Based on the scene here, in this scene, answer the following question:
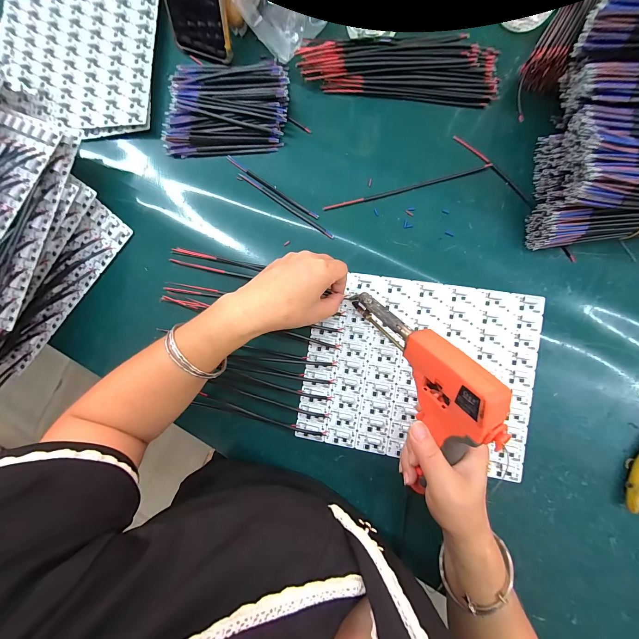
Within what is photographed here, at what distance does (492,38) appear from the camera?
343 mm

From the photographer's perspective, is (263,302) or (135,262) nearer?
(263,302)

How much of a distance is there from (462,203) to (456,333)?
0.149 m

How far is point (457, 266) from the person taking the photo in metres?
0.327

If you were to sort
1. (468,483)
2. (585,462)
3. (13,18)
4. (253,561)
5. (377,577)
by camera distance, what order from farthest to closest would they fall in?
(13,18) → (585,462) → (468,483) → (377,577) → (253,561)

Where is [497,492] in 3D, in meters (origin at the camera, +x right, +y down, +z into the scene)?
(0.192, 0.187, 0.314)

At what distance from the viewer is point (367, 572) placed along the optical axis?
0.603 ft

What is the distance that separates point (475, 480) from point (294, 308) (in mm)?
204

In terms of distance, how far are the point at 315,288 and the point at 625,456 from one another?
0.361 m

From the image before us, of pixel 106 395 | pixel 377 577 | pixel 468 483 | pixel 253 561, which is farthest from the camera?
pixel 106 395

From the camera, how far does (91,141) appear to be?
14.50 inches

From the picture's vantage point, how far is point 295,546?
0.582 ft

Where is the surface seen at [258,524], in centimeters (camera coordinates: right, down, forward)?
(-3.7, 12.4, 17.6)

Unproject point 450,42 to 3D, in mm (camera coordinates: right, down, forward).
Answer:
(144, -305, 320)

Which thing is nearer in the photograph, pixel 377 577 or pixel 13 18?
pixel 377 577

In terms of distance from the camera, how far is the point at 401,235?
1.108 ft

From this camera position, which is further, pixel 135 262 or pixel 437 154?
pixel 135 262

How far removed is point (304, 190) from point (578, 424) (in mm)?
398

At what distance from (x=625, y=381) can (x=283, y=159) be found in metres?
0.449

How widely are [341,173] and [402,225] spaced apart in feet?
0.326

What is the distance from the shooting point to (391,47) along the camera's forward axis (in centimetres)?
33.0

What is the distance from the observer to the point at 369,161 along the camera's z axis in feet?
1.146

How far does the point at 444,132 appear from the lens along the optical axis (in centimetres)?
34.0
